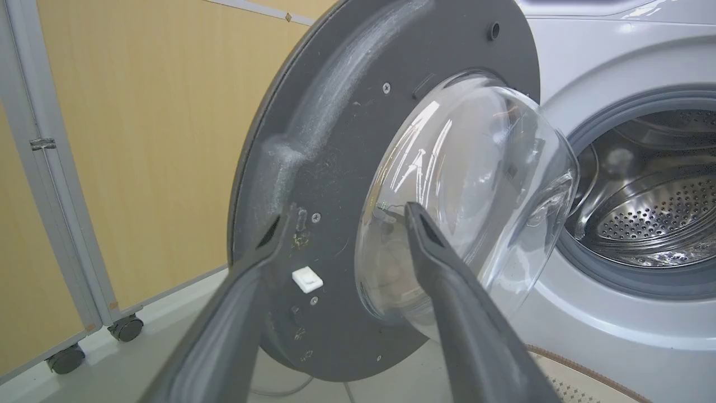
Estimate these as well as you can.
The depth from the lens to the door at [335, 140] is 18 centimeters.
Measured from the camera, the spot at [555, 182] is 28 centimeters away.
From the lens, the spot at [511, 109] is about 25 centimeters away.
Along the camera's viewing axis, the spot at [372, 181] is 21 centimeters out.
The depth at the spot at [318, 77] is 18 centimeters.
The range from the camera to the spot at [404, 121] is 21 centimeters.
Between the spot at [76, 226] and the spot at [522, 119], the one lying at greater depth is the spot at [76, 226].
